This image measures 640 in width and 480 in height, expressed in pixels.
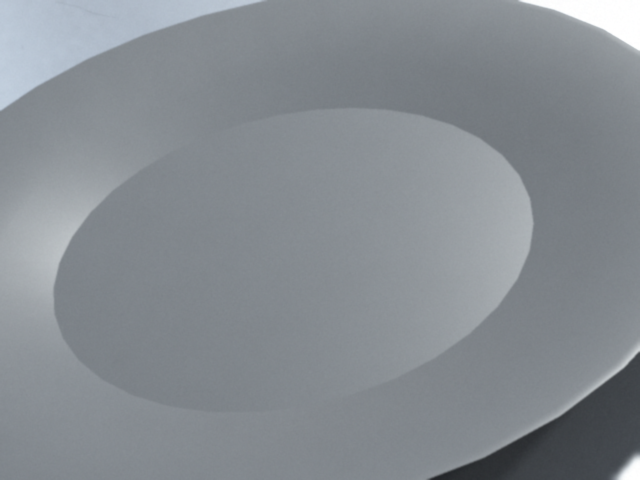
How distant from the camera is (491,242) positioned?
0.50 meters

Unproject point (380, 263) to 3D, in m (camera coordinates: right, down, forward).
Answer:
(0.018, 0.007, 0.505)

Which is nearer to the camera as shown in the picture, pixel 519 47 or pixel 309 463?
pixel 309 463

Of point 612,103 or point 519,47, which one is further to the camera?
point 519,47

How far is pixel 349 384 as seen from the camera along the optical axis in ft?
1.52

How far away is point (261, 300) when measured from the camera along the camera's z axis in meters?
0.50

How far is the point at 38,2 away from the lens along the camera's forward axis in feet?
2.28

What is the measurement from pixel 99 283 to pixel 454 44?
0.15 metres

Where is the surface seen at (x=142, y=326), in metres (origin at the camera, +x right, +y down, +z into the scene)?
(-0.054, 0.026, 0.502)

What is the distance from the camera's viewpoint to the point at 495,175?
1.741 feet

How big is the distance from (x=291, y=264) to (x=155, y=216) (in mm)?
59

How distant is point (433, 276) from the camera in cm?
49.6

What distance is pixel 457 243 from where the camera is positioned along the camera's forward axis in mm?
506

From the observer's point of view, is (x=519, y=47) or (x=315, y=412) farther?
(x=519, y=47)

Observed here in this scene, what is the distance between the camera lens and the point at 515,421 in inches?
16.52

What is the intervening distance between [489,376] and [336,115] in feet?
0.52

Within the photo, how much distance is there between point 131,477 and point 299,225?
12.3 cm

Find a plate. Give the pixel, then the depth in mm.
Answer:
[317,242], 519 mm
